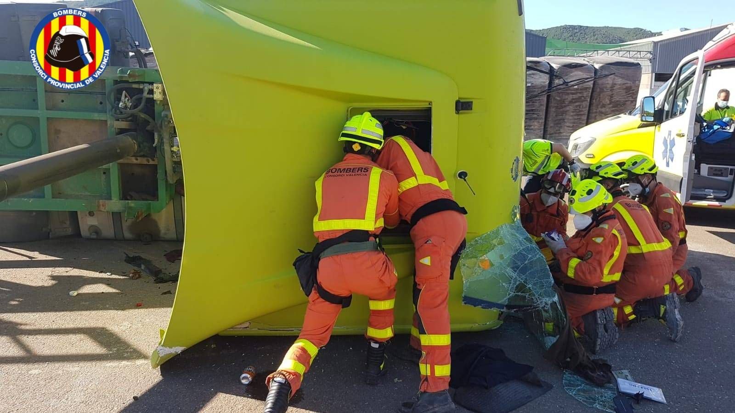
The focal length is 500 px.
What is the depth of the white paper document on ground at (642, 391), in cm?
303.5
